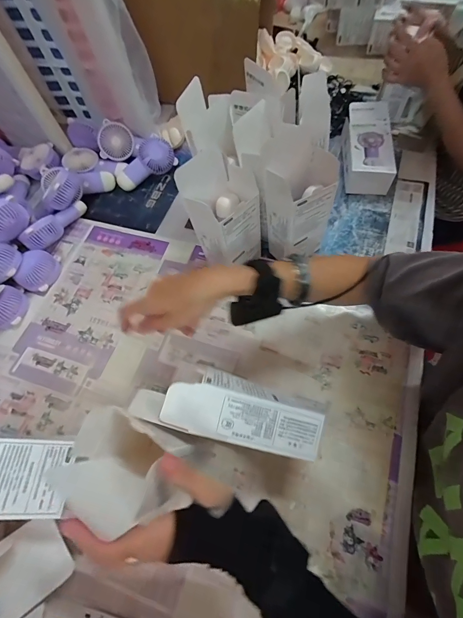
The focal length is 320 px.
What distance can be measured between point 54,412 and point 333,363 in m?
0.431

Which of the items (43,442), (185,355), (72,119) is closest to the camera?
(43,442)

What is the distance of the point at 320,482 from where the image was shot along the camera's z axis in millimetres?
417

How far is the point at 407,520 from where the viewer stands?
15.31 inches

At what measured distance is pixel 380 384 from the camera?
0.462 metres

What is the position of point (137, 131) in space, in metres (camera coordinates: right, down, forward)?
(-0.203, -0.387, 0.686)

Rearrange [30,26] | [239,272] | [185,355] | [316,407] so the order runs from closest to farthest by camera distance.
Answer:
[239,272] < [316,407] < [185,355] < [30,26]

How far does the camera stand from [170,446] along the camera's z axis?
35.4 cm

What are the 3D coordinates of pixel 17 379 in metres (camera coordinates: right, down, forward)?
(-0.345, 0.112, 0.531)

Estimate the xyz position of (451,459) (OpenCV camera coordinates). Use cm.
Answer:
(20.6, 14.1, 29.4)

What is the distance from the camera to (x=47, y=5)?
53.0cm

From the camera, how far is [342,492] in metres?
0.410

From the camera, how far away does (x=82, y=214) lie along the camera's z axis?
2.161 ft

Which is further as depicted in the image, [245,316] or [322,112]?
[322,112]

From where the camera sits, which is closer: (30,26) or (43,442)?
(43,442)

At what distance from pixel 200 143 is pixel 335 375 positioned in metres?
0.401

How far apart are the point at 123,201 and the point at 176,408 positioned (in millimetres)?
504

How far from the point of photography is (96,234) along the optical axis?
64.8 cm

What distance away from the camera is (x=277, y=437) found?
362 mm

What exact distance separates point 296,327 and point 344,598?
33.4 cm

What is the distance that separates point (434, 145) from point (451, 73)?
0.125m

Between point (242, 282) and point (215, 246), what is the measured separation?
155 millimetres

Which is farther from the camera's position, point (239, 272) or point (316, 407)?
point (316, 407)
